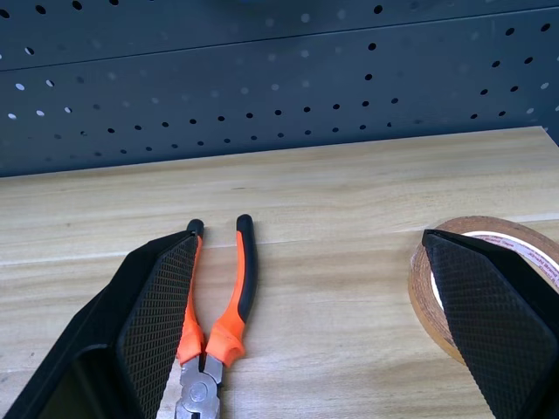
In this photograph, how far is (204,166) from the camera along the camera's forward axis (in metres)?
0.319

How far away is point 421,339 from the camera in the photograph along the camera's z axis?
0.199 m

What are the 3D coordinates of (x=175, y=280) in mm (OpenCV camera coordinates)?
(-24, 18, 86)

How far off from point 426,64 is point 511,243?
0.141 meters

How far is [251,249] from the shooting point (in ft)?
0.772

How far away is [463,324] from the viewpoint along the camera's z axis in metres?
0.083

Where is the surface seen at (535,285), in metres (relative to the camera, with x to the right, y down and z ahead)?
(0.051, 0.015, 0.066)

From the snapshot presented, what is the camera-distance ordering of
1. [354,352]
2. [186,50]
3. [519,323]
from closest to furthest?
[519,323], [354,352], [186,50]

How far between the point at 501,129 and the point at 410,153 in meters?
0.089

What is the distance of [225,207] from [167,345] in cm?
21.0

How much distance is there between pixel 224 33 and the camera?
0.231 m

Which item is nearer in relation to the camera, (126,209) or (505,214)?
(505,214)

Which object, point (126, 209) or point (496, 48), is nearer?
point (496, 48)

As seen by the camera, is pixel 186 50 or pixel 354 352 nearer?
pixel 354 352

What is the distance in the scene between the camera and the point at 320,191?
0.284 m

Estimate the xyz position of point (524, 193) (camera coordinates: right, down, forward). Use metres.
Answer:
(0.190, -0.012, 0.259)

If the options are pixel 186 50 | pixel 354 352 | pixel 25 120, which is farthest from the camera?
pixel 25 120

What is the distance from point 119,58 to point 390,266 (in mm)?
238

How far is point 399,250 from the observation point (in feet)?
0.780

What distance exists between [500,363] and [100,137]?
315 millimetres

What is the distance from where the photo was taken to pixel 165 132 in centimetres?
29.9

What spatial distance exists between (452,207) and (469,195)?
1.9 centimetres

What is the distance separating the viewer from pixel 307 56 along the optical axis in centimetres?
24.5
